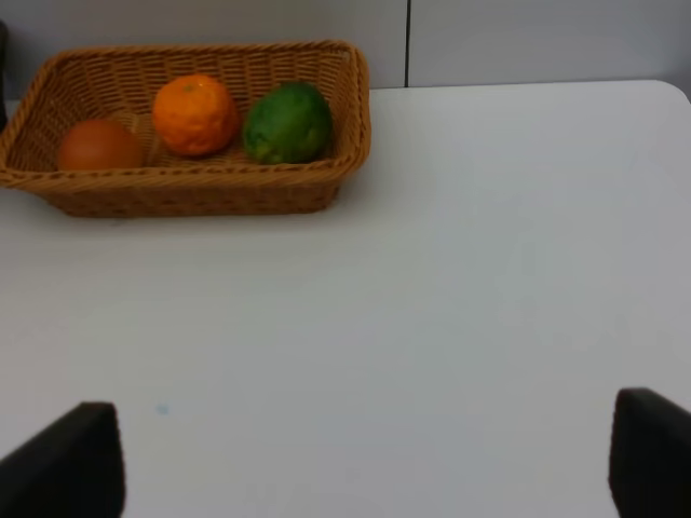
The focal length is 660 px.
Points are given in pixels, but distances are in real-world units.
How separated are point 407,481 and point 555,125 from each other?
1.209 feet

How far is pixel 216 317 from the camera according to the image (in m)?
0.472

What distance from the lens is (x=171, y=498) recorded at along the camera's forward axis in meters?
0.385

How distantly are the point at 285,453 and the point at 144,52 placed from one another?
389 millimetres

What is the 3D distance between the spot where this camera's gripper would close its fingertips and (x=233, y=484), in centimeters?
29.6

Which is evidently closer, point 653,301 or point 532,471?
point 532,471

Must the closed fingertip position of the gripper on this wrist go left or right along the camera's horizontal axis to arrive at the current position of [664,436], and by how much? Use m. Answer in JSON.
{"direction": "right", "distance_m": 0.045}

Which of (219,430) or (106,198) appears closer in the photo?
(219,430)

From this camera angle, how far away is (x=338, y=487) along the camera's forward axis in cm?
38.5

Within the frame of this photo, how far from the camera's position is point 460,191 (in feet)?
1.809

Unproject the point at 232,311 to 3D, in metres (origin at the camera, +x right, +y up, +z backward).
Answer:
(-0.083, -0.037, -0.476)

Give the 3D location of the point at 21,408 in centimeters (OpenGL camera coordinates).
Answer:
(-21.1, -9.6, -43.0)

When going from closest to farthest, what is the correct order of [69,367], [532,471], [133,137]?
[532,471] → [69,367] → [133,137]

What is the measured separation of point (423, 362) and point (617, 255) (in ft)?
0.579

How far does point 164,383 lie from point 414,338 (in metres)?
0.170

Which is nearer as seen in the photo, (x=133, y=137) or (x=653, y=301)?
(x=653, y=301)

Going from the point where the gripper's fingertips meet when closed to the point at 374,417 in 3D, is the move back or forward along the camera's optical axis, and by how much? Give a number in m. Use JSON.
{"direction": "forward", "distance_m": 0.294}

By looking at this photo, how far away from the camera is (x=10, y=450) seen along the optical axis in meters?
0.410

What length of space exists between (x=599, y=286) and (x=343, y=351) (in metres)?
0.191

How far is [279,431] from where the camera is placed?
16.16 inches

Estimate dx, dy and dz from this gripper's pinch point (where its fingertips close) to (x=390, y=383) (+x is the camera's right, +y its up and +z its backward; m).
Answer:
(0.025, -0.051, -0.310)

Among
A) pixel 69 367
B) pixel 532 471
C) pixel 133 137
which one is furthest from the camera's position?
pixel 133 137

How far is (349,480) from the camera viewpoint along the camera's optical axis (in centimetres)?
38.8

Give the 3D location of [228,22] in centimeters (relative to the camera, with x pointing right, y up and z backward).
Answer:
(-10.9, 21.8, -60.7)

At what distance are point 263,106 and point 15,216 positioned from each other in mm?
227

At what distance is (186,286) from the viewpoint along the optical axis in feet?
1.619

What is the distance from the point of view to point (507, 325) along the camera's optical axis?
18.00 inches
